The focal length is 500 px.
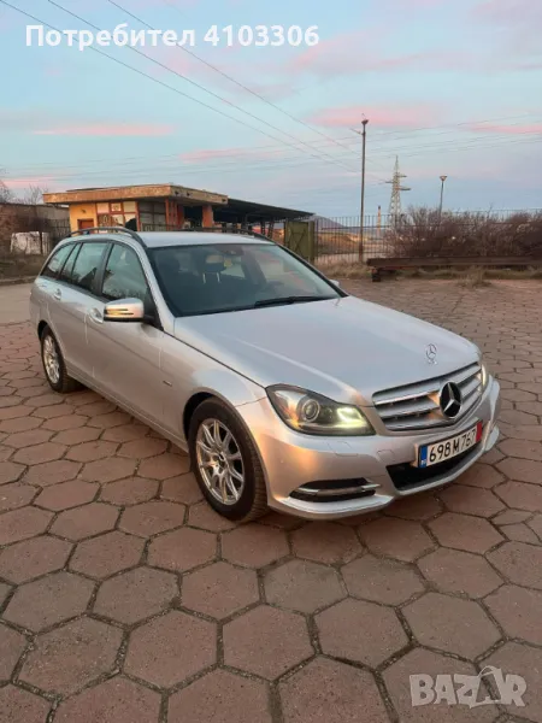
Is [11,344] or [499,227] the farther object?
[499,227]

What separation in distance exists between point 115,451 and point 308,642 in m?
2.09

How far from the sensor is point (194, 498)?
2951mm

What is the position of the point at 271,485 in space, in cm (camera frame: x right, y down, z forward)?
(0, 58, 236)

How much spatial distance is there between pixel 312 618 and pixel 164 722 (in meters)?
0.68

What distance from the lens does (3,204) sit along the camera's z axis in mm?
24859

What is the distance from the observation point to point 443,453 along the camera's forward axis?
2477mm

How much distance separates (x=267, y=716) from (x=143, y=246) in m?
2.83

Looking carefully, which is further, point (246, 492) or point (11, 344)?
point (11, 344)

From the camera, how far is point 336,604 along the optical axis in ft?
6.98

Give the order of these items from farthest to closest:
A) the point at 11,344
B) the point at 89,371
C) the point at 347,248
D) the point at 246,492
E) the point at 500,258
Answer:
the point at 347,248 → the point at 500,258 → the point at 11,344 → the point at 89,371 → the point at 246,492

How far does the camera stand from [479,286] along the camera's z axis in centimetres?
1209

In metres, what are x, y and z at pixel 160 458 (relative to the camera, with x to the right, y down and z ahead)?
(-0.75, 0.66, 3.45)

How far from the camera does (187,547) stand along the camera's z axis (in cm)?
250

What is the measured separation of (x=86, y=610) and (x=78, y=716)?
0.49 m

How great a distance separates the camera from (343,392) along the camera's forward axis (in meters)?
2.31

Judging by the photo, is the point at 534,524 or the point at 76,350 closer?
the point at 534,524

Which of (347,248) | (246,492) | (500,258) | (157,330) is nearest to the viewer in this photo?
(246,492)

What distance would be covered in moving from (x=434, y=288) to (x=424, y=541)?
33.8 ft

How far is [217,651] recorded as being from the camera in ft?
6.19

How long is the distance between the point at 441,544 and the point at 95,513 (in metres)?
1.84

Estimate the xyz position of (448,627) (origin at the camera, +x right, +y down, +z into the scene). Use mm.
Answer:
(704, 1053, 2000)

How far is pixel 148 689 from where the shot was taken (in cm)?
173
